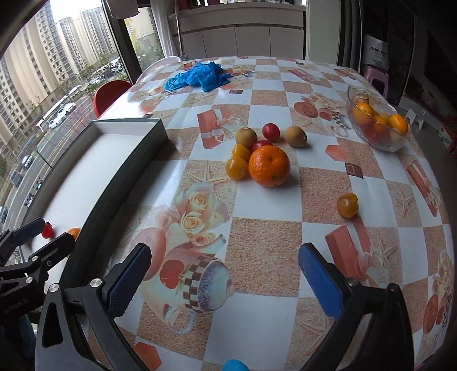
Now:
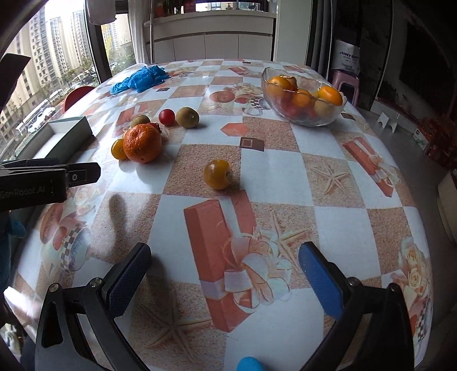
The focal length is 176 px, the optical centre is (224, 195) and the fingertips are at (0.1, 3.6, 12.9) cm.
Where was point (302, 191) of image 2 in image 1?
[391, 215]
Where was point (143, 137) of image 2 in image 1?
[280, 162]
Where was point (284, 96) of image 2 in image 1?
[368, 122]
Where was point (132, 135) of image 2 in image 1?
[265, 158]
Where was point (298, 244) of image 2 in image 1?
[392, 256]
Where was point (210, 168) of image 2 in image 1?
[344, 201]
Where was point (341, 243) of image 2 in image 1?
[411, 254]
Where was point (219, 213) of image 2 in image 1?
[348, 237]
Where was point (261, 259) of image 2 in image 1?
[375, 270]
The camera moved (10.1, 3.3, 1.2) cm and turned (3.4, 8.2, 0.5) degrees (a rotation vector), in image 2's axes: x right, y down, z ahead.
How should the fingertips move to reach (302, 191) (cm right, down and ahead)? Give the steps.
In image 1: (391, 215)
Lens distortion: too large to triangulate
Depth ≈ 14.2 cm
Right of the camera ≈ 6.8 cm
Down from the camera ≈ -0.3 cm
From the fingertips = (right, down, depth) - fingertips = (6.8, -0.3, 14.2) - (0.1, 3.6, 12.9) = (6.7, -3.9, 1.3) cm
Is that point where the fingertips would close? no
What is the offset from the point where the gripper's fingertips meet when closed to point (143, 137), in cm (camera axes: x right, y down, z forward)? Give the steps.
In image 1: (280, 162)
Lens distortion: too large to triangulate
Depth ≈ 14.2 cm
Right of the camera ≈ -7.3 cm
Down from the camera ≈ -5.3 cm
From the fingertips = (right, down, depth) - fingertips = (-7.3, -5.3, 14.2) - (0.1, 3.6, 12.9) = (-7.4, -8.9, 1.3) cm
Is that point where the fingertips would close? no
